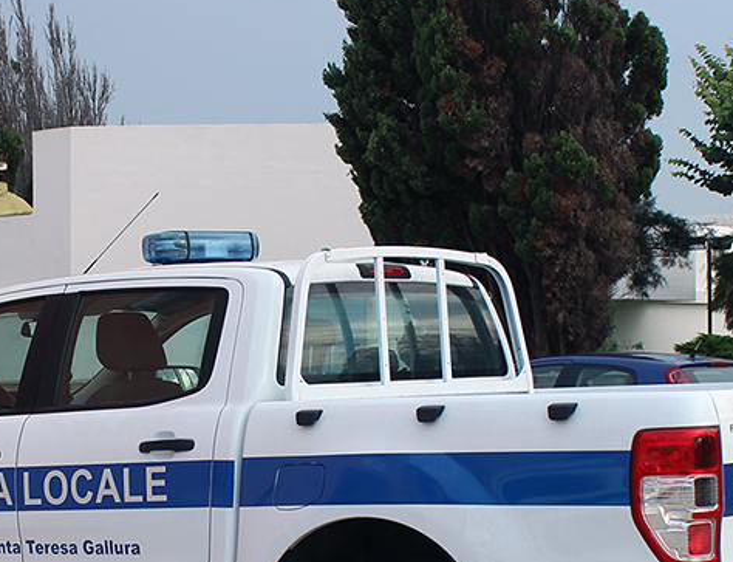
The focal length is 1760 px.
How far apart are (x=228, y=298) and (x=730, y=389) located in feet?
6.87

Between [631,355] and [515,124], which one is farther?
[515,124]

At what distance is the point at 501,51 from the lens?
85.0ft

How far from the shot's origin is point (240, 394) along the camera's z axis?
265 inches

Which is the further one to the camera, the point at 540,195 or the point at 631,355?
the point at 540,195

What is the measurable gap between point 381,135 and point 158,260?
18703mm

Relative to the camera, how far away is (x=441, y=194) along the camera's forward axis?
1045 inches

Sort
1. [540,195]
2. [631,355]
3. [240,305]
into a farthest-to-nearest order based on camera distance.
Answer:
[540,195], [631,355], [240,305]

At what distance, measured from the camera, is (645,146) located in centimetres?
2658

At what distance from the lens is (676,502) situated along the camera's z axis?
18.7 feet

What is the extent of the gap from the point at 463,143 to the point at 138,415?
62.3 ft

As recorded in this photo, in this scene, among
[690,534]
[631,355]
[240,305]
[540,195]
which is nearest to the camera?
[690,534]

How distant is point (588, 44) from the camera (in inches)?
1033

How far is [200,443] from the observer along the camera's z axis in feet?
22.0

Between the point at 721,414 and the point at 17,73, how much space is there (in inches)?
2388

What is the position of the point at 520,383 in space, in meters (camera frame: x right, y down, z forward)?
(0.70, 0.46, 7.96)

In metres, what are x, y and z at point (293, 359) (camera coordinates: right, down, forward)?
(-0.29, 0.31, 6.84)

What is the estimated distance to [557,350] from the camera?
2627 cm

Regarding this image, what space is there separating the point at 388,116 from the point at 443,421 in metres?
20.4

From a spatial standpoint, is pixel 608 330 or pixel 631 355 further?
pixel 608 330

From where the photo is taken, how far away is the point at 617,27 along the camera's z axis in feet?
86.4

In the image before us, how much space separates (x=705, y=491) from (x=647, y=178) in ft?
68.7

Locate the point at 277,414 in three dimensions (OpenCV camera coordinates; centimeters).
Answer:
(-33, 50, 655)
